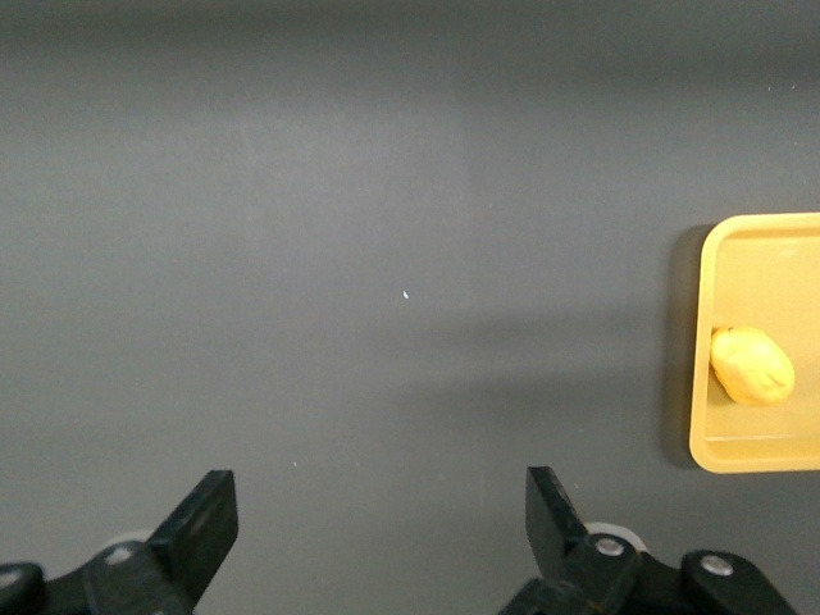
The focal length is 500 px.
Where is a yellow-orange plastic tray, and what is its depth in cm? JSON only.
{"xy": [759, 259], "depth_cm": 49.9}
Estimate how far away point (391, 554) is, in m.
0.56
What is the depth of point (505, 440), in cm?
53.5
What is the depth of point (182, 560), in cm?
11.7
